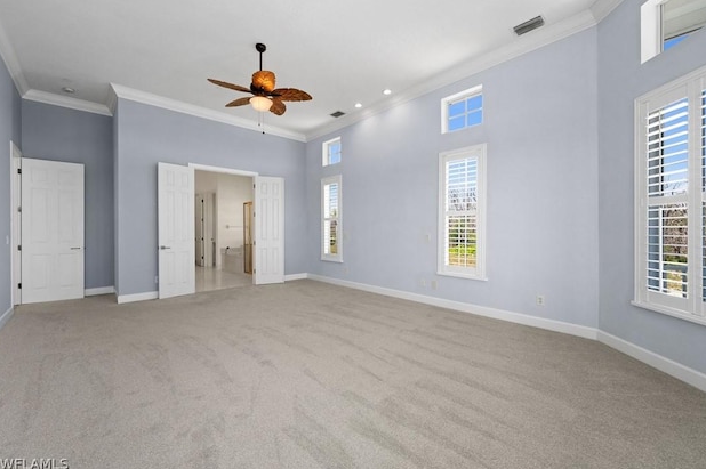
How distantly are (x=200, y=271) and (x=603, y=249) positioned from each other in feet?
30.1

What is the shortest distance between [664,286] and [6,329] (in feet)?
22.9

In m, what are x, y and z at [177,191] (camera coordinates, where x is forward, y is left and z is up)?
(5.44, 3.17, 0.79)

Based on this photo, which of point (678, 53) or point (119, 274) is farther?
point (119, 274)

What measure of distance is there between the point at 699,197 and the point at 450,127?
301 cm

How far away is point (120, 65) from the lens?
4.26 meters

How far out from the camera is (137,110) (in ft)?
16.8

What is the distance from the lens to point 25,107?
5009 millimetres

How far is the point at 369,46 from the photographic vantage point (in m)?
3.87

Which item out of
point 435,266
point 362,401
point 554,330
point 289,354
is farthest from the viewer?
point 435,266

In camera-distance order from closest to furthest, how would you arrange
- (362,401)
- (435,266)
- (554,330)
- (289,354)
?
(362,401)
(289,354)
(554,330)
(435,266)

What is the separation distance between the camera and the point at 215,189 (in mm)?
9602

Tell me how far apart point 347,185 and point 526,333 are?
4188 millimetres

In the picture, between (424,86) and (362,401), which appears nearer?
(362,401)

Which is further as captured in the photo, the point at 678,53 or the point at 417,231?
the point at 417,231

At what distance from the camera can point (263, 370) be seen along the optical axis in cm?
261

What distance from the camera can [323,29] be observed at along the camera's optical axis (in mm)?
3511

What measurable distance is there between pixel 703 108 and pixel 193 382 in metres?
4.46

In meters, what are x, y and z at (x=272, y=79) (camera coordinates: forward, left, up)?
(3.42, 0.92, 1.77)

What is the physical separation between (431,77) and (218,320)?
4738 mm

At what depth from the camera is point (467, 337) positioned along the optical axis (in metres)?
3.42

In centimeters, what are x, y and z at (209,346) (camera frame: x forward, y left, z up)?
(314, 149, -116)

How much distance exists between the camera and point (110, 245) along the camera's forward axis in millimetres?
5759
